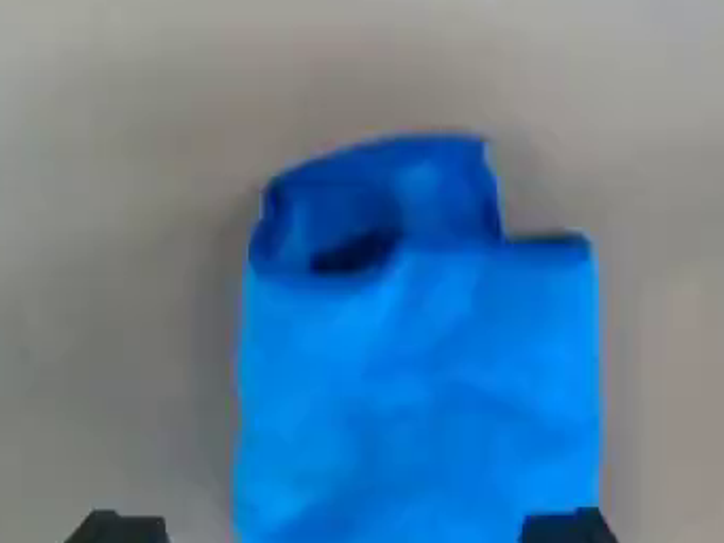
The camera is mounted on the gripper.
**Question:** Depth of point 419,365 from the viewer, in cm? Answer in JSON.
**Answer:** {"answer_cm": 22.8}

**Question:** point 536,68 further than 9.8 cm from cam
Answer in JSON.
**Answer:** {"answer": true}

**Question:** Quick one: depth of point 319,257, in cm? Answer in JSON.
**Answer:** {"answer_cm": 23.0}

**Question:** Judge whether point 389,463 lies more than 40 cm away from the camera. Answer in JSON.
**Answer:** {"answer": false}

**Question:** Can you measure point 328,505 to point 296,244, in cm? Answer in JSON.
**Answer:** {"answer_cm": 7.8}

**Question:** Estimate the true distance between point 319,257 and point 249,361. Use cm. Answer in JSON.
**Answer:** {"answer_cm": 3.5}

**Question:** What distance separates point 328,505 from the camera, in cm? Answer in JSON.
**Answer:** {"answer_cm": 24.2}

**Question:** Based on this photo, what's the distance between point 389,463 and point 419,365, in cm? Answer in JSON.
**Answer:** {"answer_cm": 3.2}

